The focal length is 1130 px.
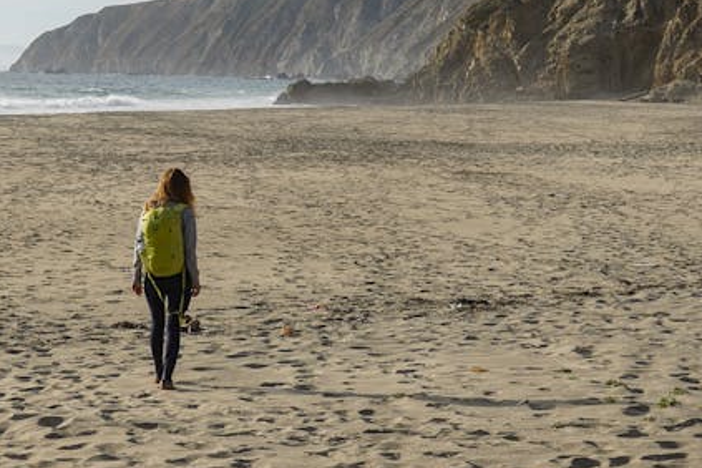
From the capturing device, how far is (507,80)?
60.0 metres

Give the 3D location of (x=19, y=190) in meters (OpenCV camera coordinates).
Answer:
(-6.06, -0.79, 20.17)

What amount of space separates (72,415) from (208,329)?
3089 millimetres

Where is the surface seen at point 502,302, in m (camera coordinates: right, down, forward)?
(1.52, 0.70, 12.01)

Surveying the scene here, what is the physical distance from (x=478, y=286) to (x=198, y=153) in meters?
15.7

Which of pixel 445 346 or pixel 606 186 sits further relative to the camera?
pixel 606 186

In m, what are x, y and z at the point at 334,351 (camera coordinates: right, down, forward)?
(-0.16, 0.99, 9.83)

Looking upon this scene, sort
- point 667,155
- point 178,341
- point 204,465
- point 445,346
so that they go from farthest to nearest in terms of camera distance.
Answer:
point 667,155
point 445,346
point 178,341
point 204,465

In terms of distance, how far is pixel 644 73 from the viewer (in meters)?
54.9

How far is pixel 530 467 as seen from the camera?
6.72 metres

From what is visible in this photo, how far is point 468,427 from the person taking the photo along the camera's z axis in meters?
7.50

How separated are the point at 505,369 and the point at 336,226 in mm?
8213

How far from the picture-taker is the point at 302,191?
20796mm

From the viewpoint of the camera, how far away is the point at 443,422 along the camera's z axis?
762cm

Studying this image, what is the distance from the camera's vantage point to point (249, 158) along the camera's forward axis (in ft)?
86.9

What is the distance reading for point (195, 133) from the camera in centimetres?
3442

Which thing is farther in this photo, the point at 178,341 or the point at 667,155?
the point at 667,155

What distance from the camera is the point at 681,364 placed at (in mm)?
8950

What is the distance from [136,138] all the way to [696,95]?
27553 millimetres

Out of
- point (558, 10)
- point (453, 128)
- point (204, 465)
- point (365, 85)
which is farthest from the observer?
point (365, 85)

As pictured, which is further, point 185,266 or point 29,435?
point 185,266

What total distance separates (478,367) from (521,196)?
36.8ft

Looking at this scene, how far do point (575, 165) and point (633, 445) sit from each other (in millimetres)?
18530
